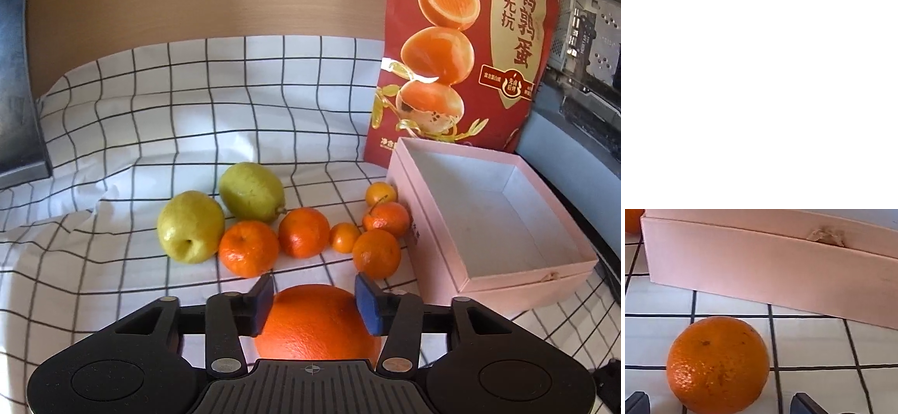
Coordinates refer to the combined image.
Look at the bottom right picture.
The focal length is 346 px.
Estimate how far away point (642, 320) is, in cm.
20.9
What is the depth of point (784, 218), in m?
0.173
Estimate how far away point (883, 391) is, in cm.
17.1
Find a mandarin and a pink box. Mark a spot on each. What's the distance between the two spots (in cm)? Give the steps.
Mandarin: at (717, 366), depth ~ 13.9 cm
Pink box: at (807, 265), depth ~ 18.8 cm
Offset across the image ~ 7.0 cm
Depth offset = 18.8 - 13.9 = 4.9 cm
Total distance = sqrt(offset across the image**2 + depth offset**2) = sqrt(7.0**2 + 4.9**2) = 8.5 cm
